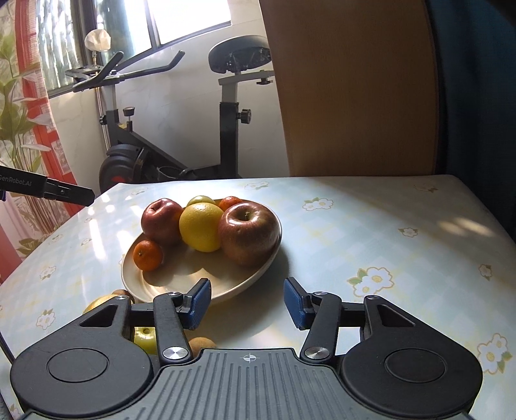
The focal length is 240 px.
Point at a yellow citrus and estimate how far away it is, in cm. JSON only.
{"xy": [199, 219], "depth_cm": 26.4}
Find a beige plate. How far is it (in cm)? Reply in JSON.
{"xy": [185, 264], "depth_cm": 28.3}
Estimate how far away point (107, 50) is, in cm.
107.1
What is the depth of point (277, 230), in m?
0.24
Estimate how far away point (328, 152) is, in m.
0.44
